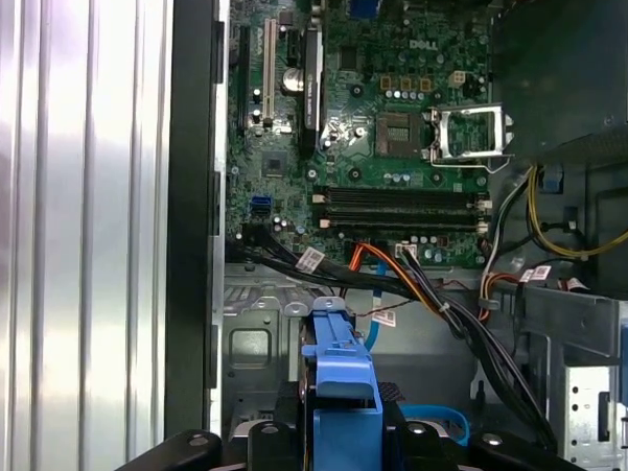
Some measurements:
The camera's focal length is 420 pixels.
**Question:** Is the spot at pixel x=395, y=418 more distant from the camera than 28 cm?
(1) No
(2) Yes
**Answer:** (1)

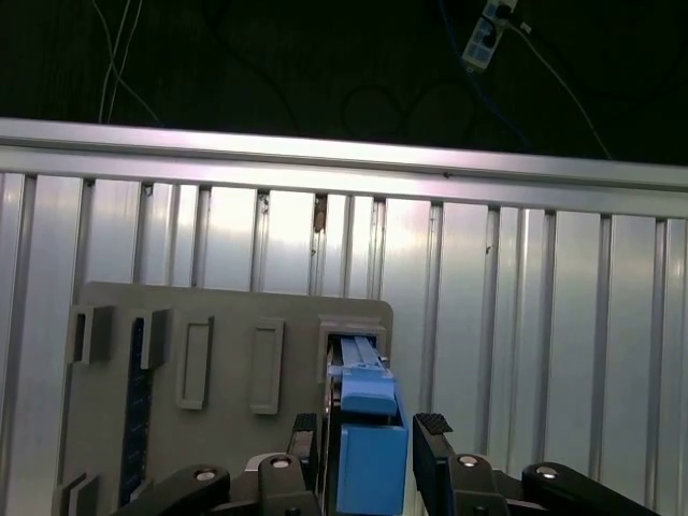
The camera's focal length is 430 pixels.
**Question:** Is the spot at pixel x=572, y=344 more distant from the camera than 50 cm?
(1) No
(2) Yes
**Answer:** (1)

